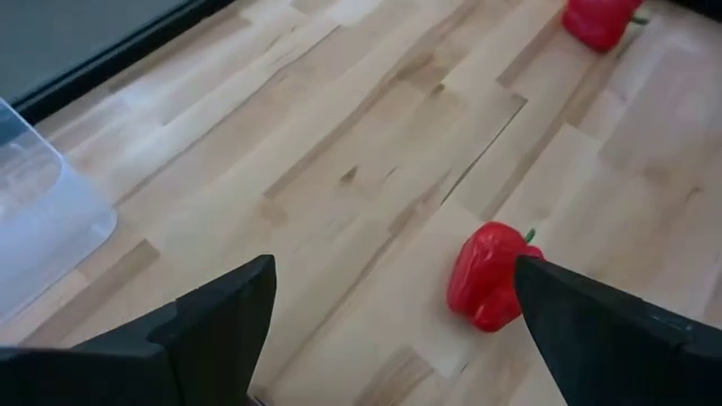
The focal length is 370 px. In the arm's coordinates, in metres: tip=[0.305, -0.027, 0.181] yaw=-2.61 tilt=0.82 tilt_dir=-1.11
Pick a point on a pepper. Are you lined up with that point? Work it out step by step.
Pepper: pixel (487, 276)
Going straight down, the gripper lands at: (360, 345)
Error right in the image ~ 0.086 m
Error up in the image ~ 0.039 m
Image right, in the arm's axes = (cos(yaw), sin(yaw)) = (cos(-2.61), sin(-2.61)) = (-0.862, -0.507)
Image up, in the arm's axes = (-sin(yaw), cos(yaw)) = (0.507, -0.862)
Move = error right * image right + error up * image up = 0.086 * (-0.862, -0.507) + 0.039 * (0.507, -0.862) = (-0.054, -0.077) m
New position = tip + move = (0.305, -0.027) + (-0.054, -0.077) = (0.251, -0.104) m
Distance to move = sqrt((-0.054)**2 + (-0.077)**2) = 0.094 m
Lined up (within 0.02 m)? 0.094 >= 0.02, so no
